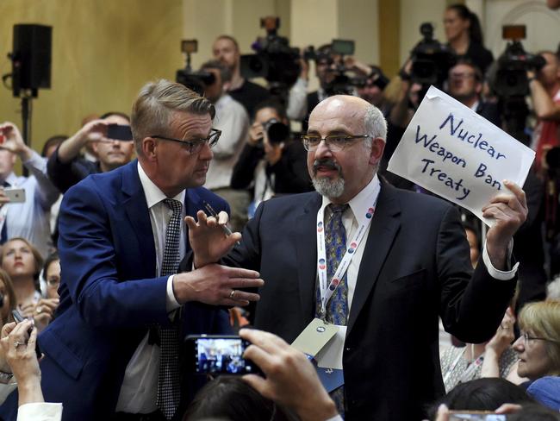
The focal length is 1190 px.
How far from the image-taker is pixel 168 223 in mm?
3859

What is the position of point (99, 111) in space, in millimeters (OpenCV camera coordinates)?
(-1719, -939, 11328)

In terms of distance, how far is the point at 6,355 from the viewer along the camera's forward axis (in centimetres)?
361

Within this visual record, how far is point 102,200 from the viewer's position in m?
3.78

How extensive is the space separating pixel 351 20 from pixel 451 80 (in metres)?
3.84

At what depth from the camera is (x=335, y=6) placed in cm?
1135

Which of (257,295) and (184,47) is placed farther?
(184,47)

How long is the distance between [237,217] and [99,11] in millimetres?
4290

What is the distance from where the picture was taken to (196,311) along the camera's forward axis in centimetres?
389

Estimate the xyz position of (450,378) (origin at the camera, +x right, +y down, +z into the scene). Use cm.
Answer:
(78, 77, 546)

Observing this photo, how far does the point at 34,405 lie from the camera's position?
3.38m

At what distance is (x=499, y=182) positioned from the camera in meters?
3.73

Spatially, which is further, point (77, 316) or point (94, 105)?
point (94, 105)

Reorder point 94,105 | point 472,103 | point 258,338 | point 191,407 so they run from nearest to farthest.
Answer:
point 258,338 → point 191,407 → point 472,103 → point 94,105

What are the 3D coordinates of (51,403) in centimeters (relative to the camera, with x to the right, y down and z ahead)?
(-66, 56, 343)

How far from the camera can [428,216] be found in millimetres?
3938

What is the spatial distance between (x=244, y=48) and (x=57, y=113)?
2.07 metres

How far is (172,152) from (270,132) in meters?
3.86

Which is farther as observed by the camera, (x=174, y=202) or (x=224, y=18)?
(x=224, y=18)

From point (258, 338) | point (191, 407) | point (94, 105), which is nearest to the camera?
point (258, 338)

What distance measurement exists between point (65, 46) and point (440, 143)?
7693 millimetres

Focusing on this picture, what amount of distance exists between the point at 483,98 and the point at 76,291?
561 cm

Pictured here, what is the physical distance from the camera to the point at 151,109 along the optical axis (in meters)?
3.83
